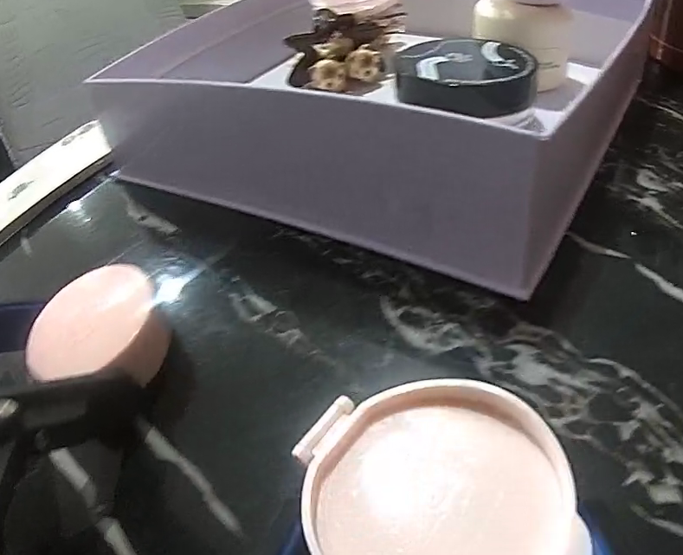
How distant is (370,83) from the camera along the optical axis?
0.295m

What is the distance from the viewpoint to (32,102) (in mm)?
736

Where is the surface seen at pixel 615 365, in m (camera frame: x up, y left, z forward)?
(-0.025, -0.082, 0.142)

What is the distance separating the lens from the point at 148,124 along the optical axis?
22.4cm

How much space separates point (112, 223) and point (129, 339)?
0.112m

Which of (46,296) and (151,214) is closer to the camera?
(46,296)

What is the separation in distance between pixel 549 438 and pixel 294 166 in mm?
128

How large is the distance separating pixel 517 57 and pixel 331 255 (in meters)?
0.134

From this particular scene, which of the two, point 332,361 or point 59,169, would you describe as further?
point 59,169

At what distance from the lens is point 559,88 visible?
10.70 inches

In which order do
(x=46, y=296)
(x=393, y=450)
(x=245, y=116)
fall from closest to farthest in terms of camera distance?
1. (x=393, y=450)
2. (x=245, y=116)
3. (x=46, y=296)

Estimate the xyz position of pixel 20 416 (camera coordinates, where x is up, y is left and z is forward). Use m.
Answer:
(-0.030, 0.082, 0.112)

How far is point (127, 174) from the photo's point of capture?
26.5 centimetres

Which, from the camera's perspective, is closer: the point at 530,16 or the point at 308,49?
the point at 530,16

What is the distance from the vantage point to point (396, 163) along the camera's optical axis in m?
0.162

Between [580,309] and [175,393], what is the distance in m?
0.134

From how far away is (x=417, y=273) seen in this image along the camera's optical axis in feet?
0.600

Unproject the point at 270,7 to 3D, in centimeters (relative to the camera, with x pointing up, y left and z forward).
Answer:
(18.0, 5.4, 32.1)

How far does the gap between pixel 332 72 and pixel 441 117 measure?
0.509 feet

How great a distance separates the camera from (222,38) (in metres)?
0.298

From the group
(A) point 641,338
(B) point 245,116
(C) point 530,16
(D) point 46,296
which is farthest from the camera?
(C) point 530,16

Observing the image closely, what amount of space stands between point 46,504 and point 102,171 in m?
0.202

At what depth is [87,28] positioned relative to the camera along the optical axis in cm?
78.0
